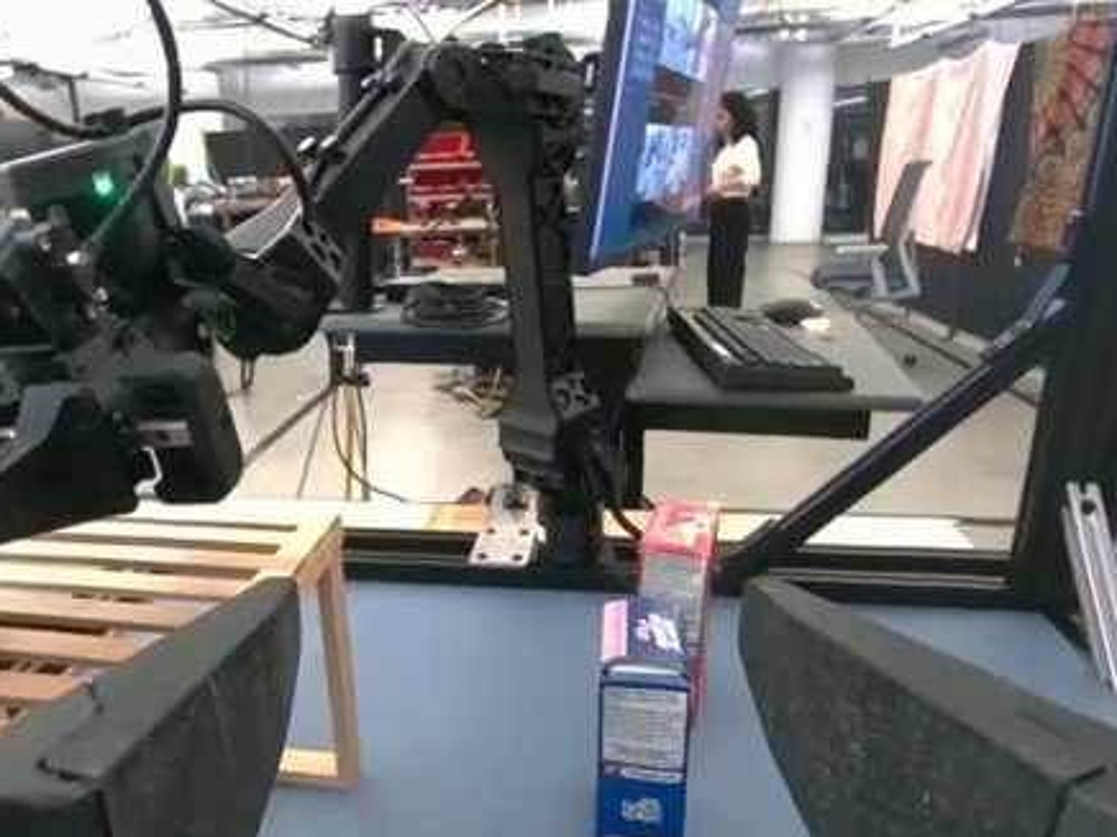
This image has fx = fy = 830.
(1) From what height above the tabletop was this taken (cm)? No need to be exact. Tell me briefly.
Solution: The camera is at 35 cm.
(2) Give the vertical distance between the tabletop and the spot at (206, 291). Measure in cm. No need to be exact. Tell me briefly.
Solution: It's 28 cm up.
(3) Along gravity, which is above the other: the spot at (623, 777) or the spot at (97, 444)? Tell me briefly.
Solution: It's the spot at (97, 444).
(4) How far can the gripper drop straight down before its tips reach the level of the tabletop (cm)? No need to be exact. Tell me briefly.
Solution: I'd estimate 29 cm.
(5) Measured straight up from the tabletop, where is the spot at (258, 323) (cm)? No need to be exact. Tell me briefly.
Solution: It's 26 cm up.
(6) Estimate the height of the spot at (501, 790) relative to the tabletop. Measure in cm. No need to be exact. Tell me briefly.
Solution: It's 0 cm up.
